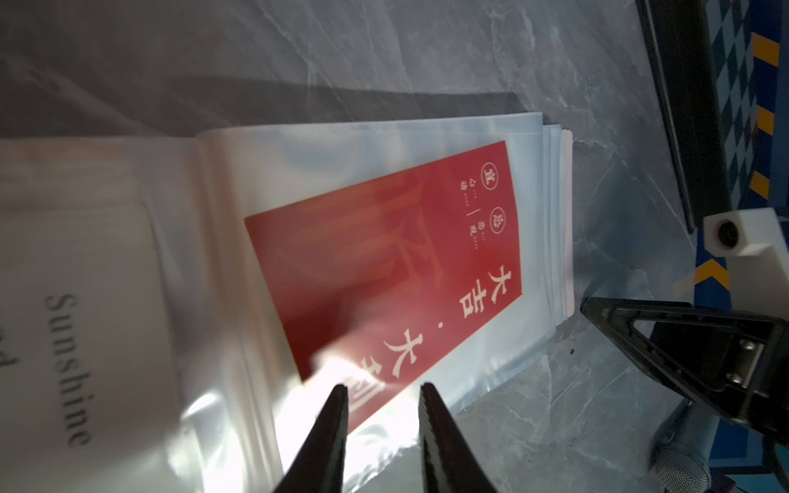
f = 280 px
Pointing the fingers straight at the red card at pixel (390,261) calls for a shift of 0.2 cm right and 2.6 cm up.
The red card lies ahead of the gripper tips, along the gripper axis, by 4.4 cm.
